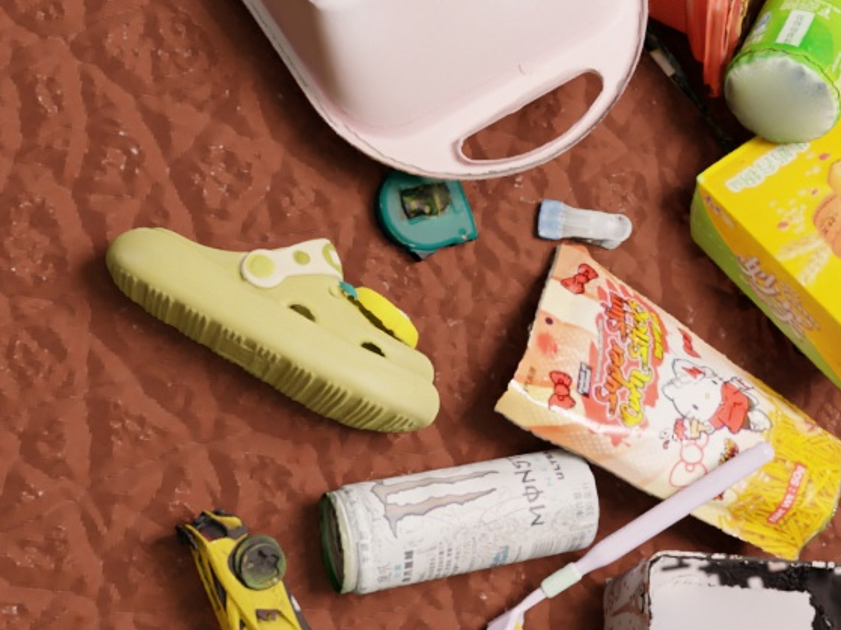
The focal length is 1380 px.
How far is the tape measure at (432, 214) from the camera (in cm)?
79.4
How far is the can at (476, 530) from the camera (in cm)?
76.0
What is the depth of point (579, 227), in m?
0.825
